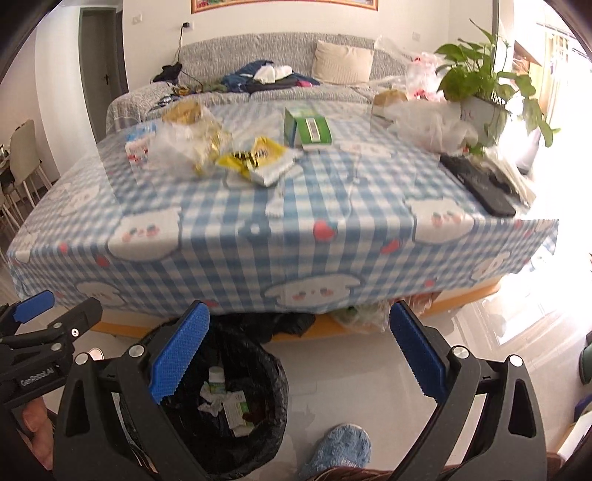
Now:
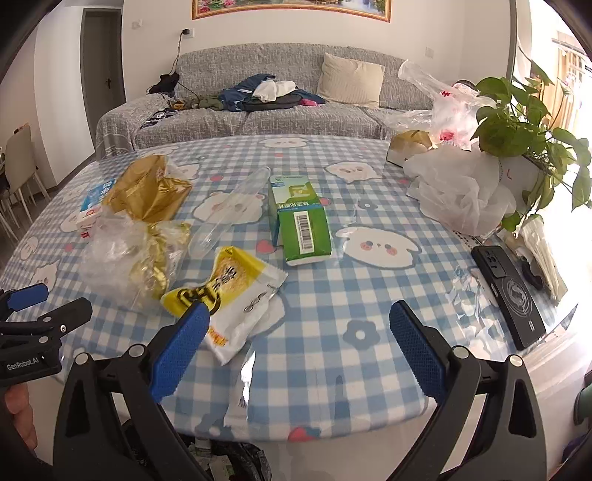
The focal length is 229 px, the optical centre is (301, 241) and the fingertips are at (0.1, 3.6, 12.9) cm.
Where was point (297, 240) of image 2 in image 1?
[309, 133]
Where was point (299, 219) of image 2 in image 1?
[309, 122]
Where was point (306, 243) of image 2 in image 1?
[314, 134]
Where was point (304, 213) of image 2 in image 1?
[312, 120]
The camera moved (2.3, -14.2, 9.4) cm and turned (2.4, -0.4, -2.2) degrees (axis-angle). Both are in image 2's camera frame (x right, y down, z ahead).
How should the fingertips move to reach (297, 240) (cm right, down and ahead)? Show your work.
Match in image 1: (309, 133)
Lens distortion: too large to triangulate
Depth: about 21.9 cm
Right of the camera = (x - centre x) * depth / focal length = (297 - 301) * 21.9 / 229 = -0.4 cm
Down from the camera = (y - centre y) * depth / focal length = (240 - 241) * 21.9 / 229 = -0.1 cm
From the fingertips = (right, down, depth) - fingertips = (-0.4, -0.1, 21.9) - (0.1, 3.6, 12.9) = (-0.5, -3.7, 9.0) cm
Would the fingertips close on that exact spot? no
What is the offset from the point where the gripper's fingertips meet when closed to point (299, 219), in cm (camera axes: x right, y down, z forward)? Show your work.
Match in image 1: (309, 122)
Lens distortion: too large to triangulate
Depth: about 22.4 cm
Right of the camera = (x - centre x) * depth / focal length = (299 - 301) * 22.4 / 229 = -0.2 cm
Down from the camera = (y - centre y) * depth / focal length = (219 - 241) * 22.4 / 229 = -2.2 cm
From the fingertips = (right, down, depth) - fingertips = (-0.2, -2.2, 22.4) - (0.1, 3.6, 12.9) = (-0.3, -5.8, 9.5) cm
Would the fingertips close on that exact spot? no
